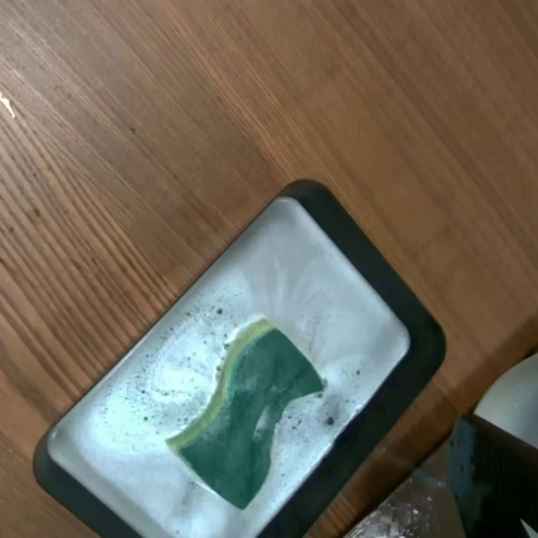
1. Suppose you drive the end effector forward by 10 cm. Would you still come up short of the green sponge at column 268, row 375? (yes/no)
Yes
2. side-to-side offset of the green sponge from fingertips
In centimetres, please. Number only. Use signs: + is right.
+4.6
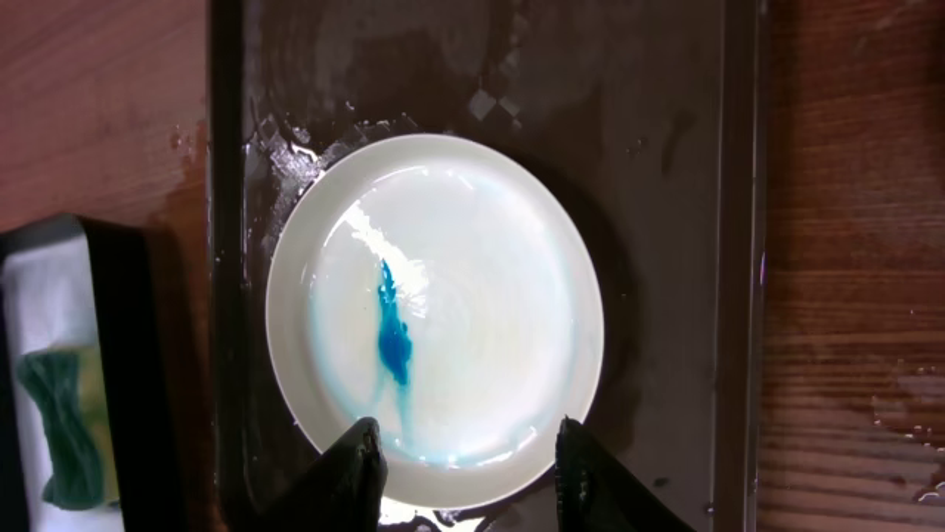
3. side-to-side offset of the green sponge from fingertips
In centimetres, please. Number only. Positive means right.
-29.6
